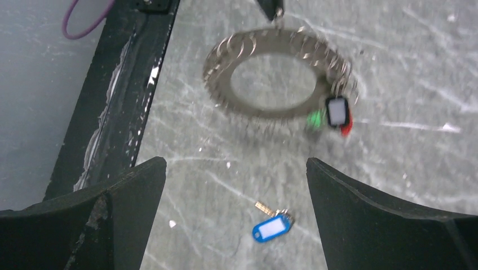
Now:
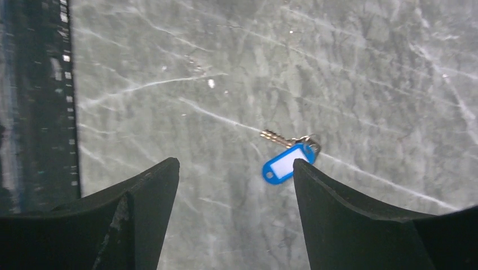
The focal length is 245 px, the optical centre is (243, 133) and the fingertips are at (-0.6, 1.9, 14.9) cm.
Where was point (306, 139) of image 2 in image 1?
[285, 212]
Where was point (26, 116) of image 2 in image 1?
[98, 164]
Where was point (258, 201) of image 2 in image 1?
[246, 254]
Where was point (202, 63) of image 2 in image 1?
[225, 151]
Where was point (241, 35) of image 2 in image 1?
[252, 139]
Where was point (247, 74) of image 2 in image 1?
[252, 163]
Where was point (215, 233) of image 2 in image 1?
out of view
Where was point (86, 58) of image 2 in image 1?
[151, 135]
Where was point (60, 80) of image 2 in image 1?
[130, 145]
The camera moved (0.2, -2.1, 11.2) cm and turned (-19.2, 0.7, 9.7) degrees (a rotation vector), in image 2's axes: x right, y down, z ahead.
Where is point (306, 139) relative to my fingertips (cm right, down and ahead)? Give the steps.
In image 1: (285, 212)
Lens distortion: small, but there's too little parallax to triangulate reliably
Depth by eye: about 21.3 cm
Right of the camera = (x - centre x) * depth / focal length = (306 - 243) * 21.3 / 245 = 5.5 cm
Down from the camera = (y - centre y) * depth / focal length = (139 - 133) * 21.3 / 245 = 0.5 cm
From the fingertips = (right, down, depth) - fingertips = (5.5, 0.5, 21.3) - (-0.6, 1.9, 14.9) = (6.1, -1.4, 6.4) cm
Between the fingers? no
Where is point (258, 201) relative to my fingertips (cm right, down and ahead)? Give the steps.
In image 1: (246, 254)
Lens distortion: small
Without the rotation = (246, 254) rotated by (19.2, -0.7, -9.7) degrees = (255, 162)
Parallax in y = 162 - 201 = -39 px
Pixels from centre = 162 - 133 = 29 px
Depth = (focal length * move down - pixels from centre * move ahead) / parallax = (245 * (-2.1) - 29 * 11.2) / (-39) = (-514.5 - 324.8) / (-39) = -839.3 / (-39) = 21.5 cm
Right of the camera = (x - centre x) * depth / focal length = (258 - 243) * 21.5 / 245 = 1.3 cm
Down from the camera = (y - centre y) * depth / focal length = (201 - 133) * 21.5 / 245 = 6.0 cm
From the fingertips = (right, down, depth) - fingertips = (1.3, 6.0, 21.5) - (-0.6, 1.9, 14.9) = (1.9, 4.1, 6.6) cm
Between the fingers? no
